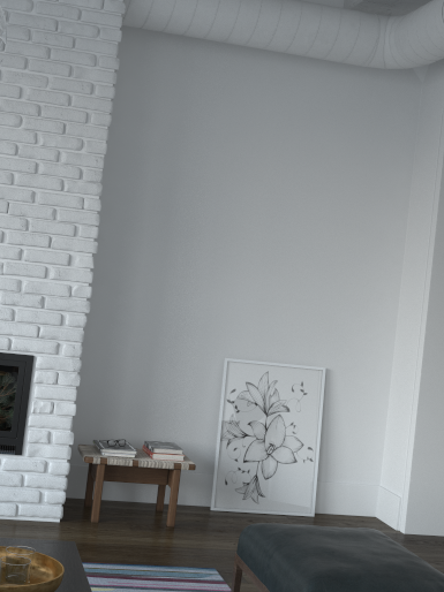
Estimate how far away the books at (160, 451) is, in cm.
567.1
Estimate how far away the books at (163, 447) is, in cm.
568.0
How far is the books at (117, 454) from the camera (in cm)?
559.4
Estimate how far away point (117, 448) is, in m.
5.585
